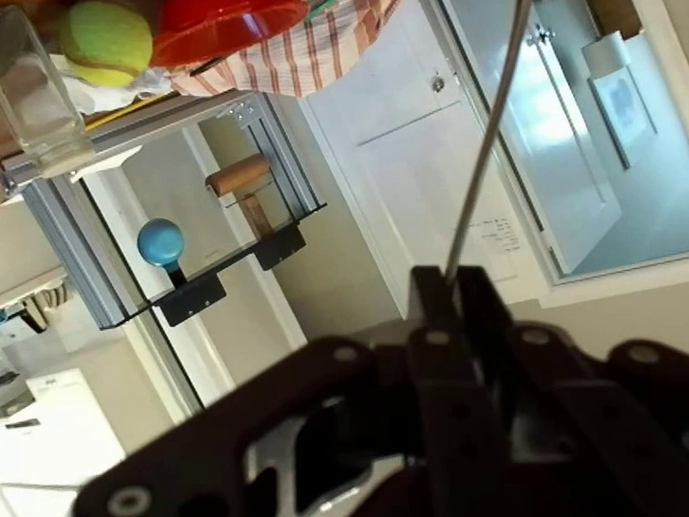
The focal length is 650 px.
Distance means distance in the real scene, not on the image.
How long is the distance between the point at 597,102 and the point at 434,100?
1.15 metres

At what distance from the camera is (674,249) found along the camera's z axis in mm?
2968

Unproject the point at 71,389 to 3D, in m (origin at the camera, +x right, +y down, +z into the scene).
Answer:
(-1.481, 0.713, 3.532)

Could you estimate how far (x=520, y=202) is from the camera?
10.564 feet

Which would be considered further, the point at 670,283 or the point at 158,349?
the point at 158,349

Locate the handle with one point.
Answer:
[495, 110]

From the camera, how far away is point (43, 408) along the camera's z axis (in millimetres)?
3808

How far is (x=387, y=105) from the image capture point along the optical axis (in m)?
3.32

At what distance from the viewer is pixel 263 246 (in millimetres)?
1096

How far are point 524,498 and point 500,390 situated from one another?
50mm

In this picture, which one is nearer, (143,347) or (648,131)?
(143,347)

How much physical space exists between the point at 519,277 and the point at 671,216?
82.6 cm

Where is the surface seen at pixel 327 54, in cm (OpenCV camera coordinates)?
(-2.2, -25.6, 81.3)

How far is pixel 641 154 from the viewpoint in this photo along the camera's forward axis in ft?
12.36

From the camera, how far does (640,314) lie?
120.17 inches

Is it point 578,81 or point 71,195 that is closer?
point 71,195

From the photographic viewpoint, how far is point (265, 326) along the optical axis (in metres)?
3.02

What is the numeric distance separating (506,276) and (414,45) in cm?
123.3
